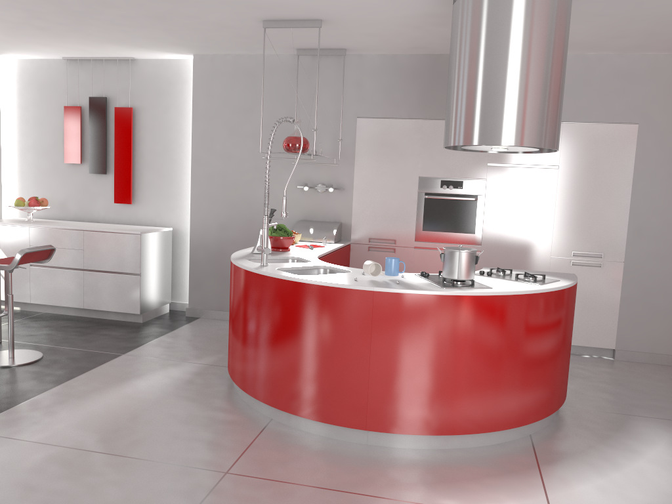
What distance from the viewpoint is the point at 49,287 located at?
18.8 ft

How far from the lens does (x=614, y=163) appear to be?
494 cm

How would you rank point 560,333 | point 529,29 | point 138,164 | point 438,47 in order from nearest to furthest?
1. point 529,29
2. point 560,333
3. point 438,47
4. point 138,164

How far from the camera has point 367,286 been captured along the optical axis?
3062mm

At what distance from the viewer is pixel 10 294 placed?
4285 millimetres

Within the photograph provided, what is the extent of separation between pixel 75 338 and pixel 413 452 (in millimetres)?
3243

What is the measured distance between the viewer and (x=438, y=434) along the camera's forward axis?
312 centimetres

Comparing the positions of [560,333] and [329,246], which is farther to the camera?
[329,246]

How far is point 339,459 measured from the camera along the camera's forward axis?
300cm

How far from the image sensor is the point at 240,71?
5.57m

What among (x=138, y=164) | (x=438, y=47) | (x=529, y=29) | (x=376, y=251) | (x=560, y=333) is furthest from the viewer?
(x=138, y=164)

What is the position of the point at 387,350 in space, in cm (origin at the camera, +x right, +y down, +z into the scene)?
(27, 52, 307)

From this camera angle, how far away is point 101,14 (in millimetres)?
4397

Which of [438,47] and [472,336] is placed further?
[438,47]

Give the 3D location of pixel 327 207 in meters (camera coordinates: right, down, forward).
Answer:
(-0.08, -0.42, 5.52)

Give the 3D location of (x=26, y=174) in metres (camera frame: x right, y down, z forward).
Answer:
(-3.42, -0.85, 6.43)

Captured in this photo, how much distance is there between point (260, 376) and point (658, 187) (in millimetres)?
3696

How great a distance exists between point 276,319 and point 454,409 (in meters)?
1.10

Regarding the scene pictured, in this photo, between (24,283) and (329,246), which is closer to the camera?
(329,246)

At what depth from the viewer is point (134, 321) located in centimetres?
561

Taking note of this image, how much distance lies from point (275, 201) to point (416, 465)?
3245 mm

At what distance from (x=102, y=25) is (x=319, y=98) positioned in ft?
6.33

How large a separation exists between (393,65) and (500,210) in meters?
1.63
